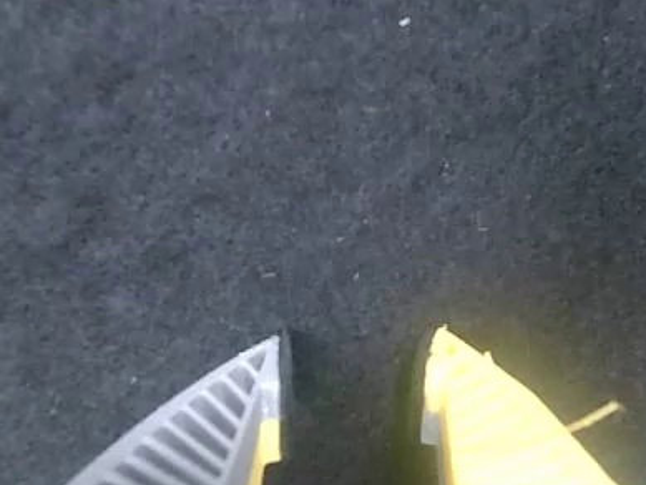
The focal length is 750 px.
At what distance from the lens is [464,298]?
0.135 metres

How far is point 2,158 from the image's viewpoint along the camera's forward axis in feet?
0.419

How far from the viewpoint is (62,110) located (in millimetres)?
127

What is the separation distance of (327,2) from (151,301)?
0.194ft

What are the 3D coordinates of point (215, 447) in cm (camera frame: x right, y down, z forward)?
(-1.3, 2.5, 9.2)

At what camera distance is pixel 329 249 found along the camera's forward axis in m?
0.133

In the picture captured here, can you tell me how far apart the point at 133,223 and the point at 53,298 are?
1.9cm

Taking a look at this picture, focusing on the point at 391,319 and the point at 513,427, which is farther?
the point at 391,319

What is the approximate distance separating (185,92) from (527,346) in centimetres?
7.5

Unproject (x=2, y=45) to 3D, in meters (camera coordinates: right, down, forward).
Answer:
(-0.051, -0.031, 0.125)

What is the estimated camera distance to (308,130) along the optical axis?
0.130m

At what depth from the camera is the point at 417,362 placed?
0.439 feet

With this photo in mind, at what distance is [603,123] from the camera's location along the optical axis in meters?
0.132

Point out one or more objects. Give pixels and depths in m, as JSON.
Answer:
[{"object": "black table", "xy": [351, 63], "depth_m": 0.129}]

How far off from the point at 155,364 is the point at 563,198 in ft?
0.256

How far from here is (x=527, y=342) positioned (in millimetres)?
137
